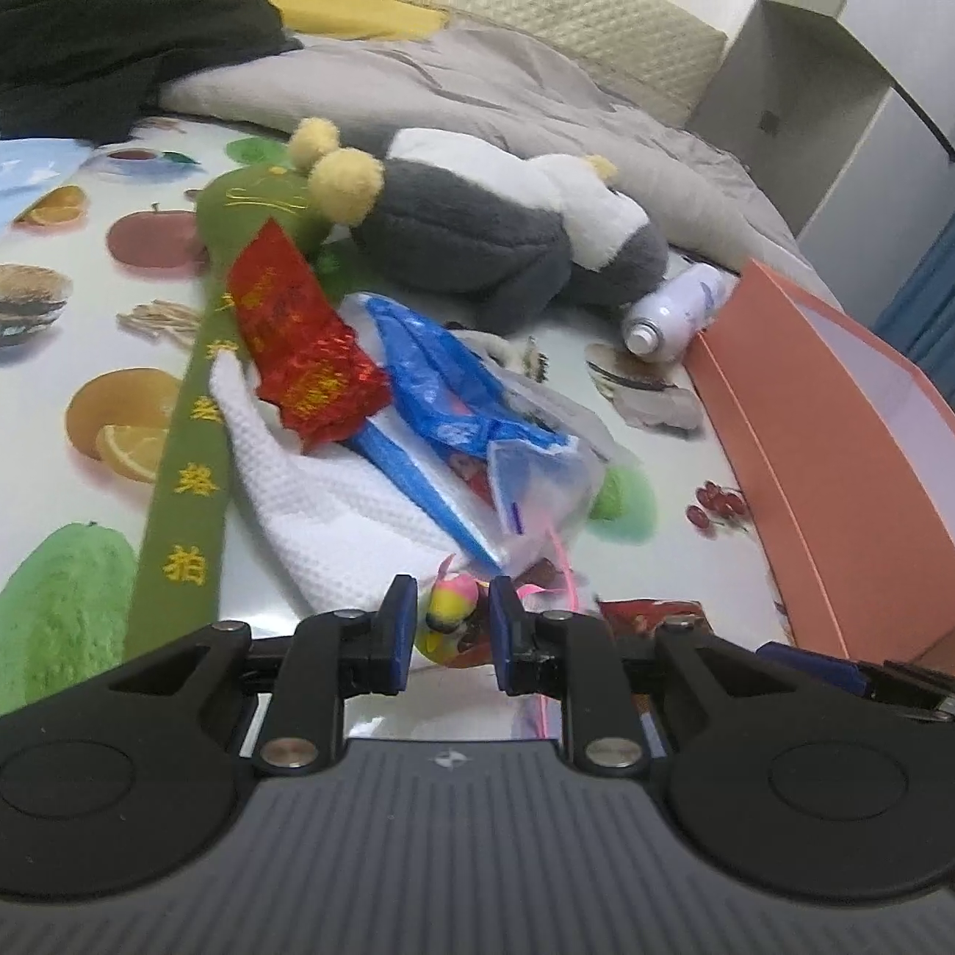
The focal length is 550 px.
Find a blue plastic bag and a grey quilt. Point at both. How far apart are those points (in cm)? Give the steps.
Blue plastic bag: at (448, 383), depth ~ 27.1 cm
Grey quilt: at (492, 81), depth ~ 76.4 cm
Gap in the image plane ~ 60.4 cm
Depth gap = 76.4 - 27.1 = 49.3 cm
Total distance = sqrt(gap in the image plane**2 + depth gap**2) = sqrt(60.4**2 + 49.3**2) = 78.0 cm
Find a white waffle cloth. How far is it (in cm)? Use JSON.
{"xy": [323, 507], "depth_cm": 22.3}
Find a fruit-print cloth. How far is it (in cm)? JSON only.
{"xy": [15, 383], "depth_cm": 21.7}
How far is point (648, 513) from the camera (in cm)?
31.4
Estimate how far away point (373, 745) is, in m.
0.06
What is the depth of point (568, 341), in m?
0.42
